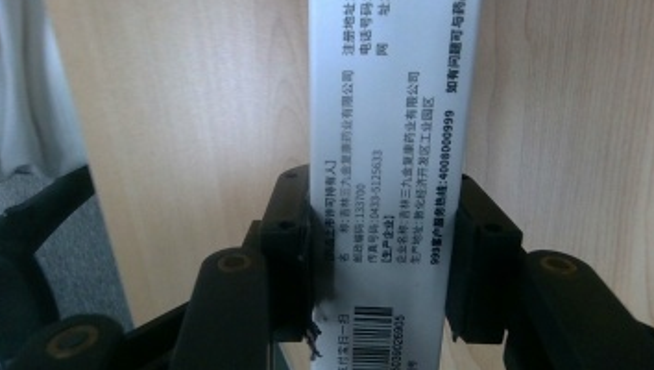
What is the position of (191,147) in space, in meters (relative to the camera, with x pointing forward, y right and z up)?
(0.237, -0.080, 0.022)

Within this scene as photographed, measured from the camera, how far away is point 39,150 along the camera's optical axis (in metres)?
0.300

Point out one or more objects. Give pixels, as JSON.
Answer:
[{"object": "printed white carton", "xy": [394, 78]}]

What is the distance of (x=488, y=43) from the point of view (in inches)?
8.09

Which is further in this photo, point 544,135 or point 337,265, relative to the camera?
point 544,135

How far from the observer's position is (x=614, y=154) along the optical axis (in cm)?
22.1

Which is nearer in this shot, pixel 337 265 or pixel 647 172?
pixel 337 265

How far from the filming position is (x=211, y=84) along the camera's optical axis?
22.3 cm

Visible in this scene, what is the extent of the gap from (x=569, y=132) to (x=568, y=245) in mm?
71

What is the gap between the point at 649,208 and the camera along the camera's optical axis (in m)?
0.230

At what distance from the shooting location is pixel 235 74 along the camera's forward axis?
0.221 m

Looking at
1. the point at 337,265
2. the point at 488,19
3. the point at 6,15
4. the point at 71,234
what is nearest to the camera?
the point at 337,265

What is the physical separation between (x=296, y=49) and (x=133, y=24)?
0.089 m

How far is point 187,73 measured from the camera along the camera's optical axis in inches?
8.75

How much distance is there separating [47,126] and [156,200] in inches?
4.61

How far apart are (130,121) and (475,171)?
0.202 metres

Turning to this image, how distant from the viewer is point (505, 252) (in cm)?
7.5

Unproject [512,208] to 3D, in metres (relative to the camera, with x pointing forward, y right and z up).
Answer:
(0.236, 0.110, -0.014)
